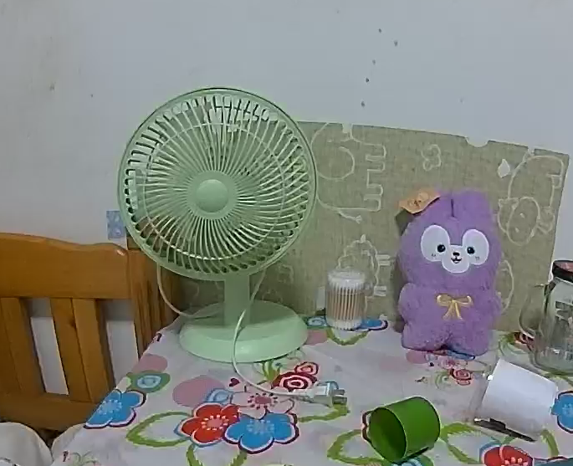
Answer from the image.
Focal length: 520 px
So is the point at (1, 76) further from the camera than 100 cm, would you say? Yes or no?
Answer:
no
